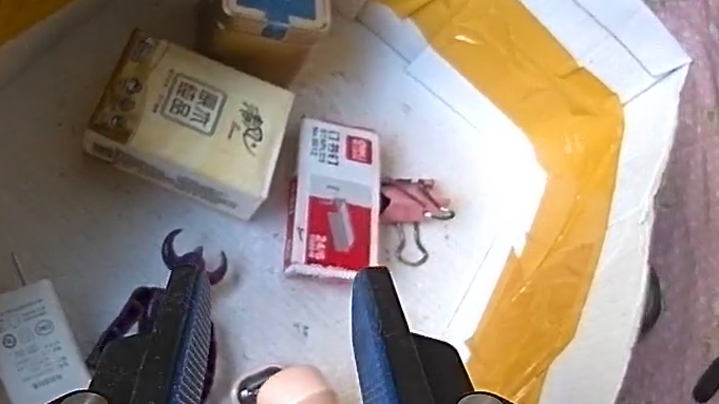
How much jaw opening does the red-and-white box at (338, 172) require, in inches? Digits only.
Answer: 1.5
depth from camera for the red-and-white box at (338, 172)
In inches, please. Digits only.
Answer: 10.9
